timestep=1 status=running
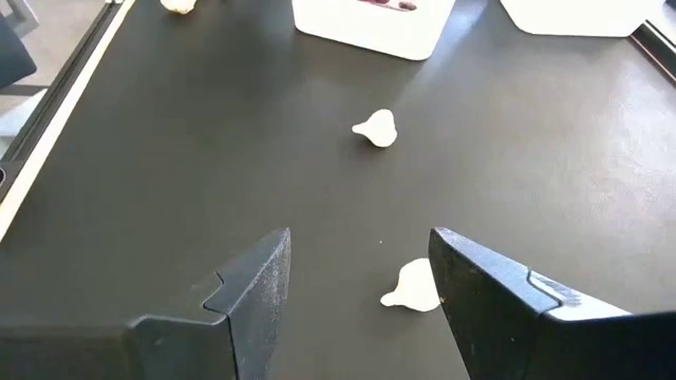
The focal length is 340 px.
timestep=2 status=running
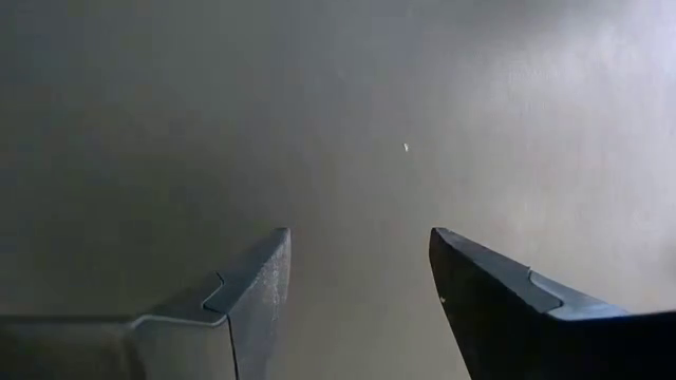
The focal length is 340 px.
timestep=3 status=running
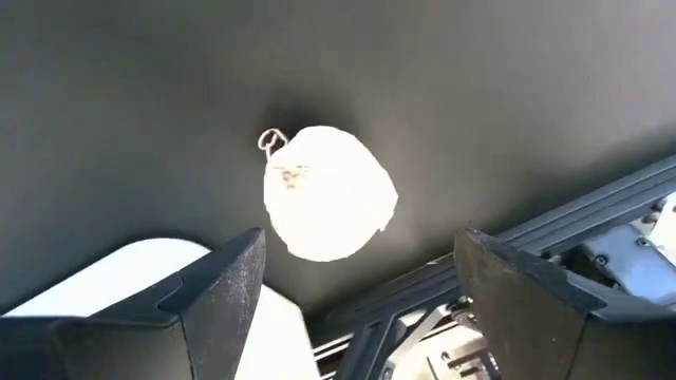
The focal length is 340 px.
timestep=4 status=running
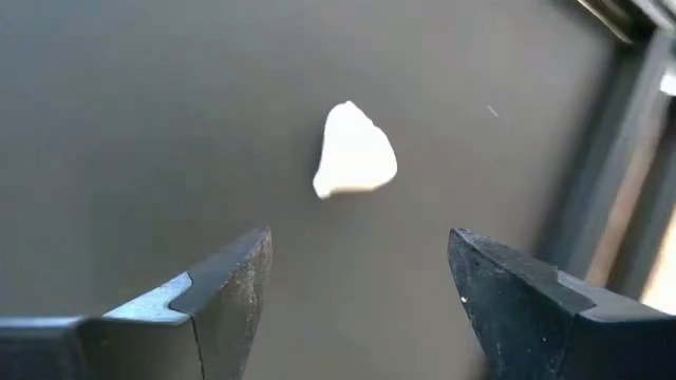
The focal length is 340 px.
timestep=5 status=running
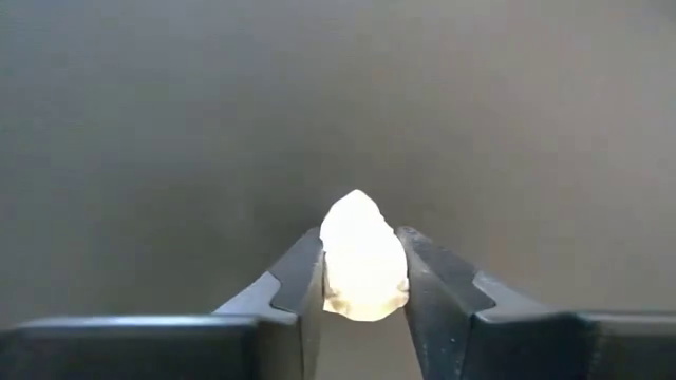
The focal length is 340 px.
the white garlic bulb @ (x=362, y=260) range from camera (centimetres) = 9
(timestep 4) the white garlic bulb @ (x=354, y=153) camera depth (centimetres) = 15
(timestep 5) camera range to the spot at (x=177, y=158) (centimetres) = 11
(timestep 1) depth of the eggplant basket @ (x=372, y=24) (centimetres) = 41
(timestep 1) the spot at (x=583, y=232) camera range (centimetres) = 30
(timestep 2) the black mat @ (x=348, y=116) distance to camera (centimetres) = 14
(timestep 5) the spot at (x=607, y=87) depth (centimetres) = 13
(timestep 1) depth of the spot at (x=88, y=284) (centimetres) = 24
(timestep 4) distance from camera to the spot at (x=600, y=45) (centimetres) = 22
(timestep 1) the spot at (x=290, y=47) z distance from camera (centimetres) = 42
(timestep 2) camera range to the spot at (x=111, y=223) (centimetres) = 11
